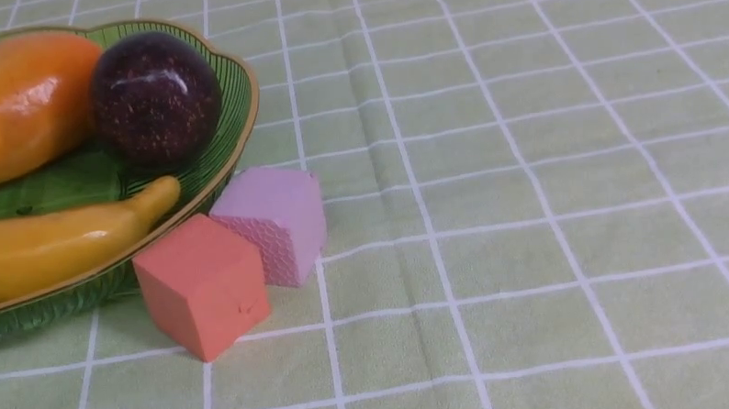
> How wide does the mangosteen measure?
About 0.058 m
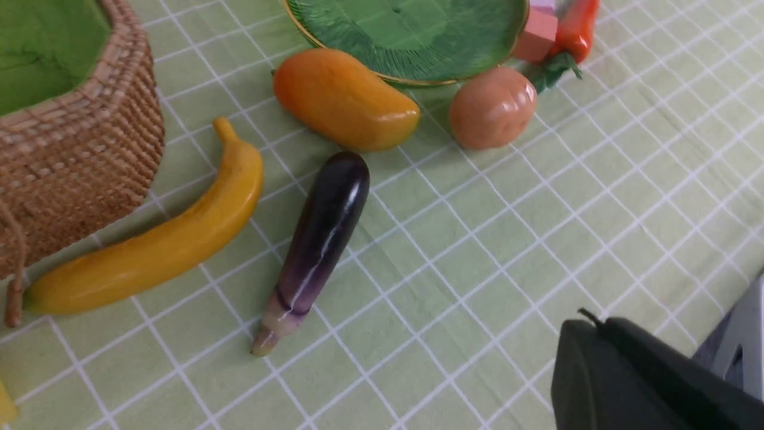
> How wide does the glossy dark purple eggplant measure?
About 0.034 m
